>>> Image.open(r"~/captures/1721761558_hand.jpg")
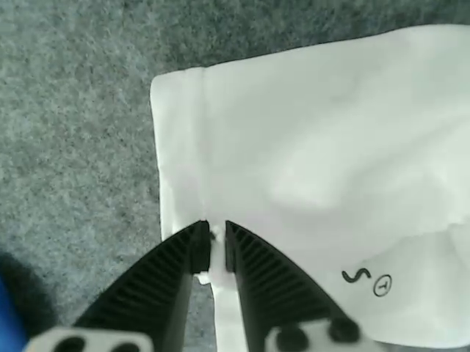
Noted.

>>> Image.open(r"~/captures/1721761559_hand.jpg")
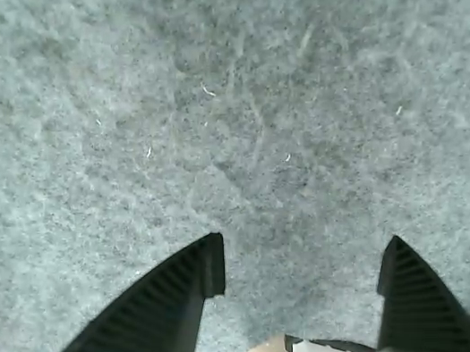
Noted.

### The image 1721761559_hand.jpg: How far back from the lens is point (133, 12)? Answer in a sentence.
In camera coordinates, point (133, 12) has a depth of 13.6 centimetres.

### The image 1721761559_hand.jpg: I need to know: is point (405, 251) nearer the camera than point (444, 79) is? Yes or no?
yes

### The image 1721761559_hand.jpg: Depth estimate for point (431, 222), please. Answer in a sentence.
Point (431, 222) has a depth from the camera of 19.4 centimetres.

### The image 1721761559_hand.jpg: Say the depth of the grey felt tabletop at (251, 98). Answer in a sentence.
The distance from the camera to the grey felt tabletop at (251, 98) is 15.5 centimetres.

